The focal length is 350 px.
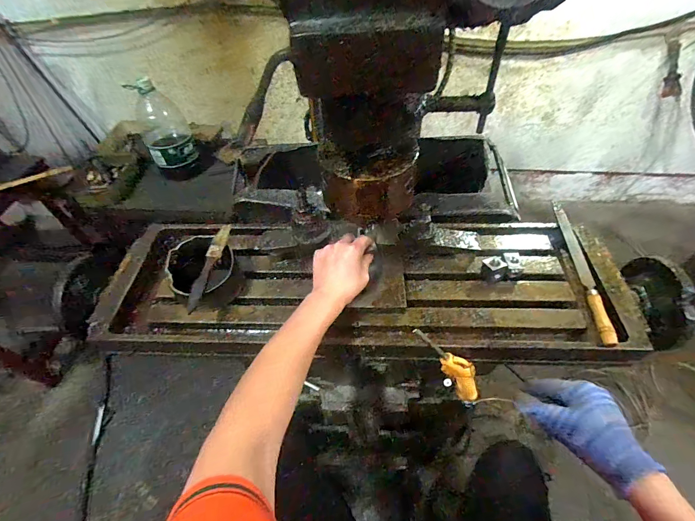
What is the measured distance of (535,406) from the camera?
0.375 m

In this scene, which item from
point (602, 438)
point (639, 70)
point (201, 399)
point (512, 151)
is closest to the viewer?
point (602, 438)

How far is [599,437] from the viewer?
1.098 ft

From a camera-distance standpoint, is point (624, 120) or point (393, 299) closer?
point (393, 299)

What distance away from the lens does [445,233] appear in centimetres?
55.2

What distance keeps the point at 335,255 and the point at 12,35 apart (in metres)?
2.066

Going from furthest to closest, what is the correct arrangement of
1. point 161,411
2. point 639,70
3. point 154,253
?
point 639,70, point 154,253, point 161,411

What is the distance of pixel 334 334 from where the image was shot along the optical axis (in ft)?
2.114

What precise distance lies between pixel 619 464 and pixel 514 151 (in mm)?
1727

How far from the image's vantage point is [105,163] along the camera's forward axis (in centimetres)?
148.2

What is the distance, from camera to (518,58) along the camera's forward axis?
139.8 cm

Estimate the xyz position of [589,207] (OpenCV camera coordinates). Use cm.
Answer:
(136.1, -29.9, 194.8)

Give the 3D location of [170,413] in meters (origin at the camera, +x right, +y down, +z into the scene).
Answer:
(-0.254, 0.219, 0.495)

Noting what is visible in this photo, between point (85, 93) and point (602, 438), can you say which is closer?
point (602, 438)

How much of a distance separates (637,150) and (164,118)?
7.101ft

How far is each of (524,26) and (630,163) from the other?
3.265 ft

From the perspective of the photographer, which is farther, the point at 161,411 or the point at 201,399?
the point at 201,399

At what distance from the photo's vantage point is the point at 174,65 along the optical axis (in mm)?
1618

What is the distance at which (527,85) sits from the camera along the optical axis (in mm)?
1472

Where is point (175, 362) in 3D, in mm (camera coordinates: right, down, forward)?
(-261, 155, 524)

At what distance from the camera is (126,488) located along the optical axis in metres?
0.409

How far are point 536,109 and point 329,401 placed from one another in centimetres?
159.2

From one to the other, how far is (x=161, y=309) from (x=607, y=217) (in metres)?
2.250
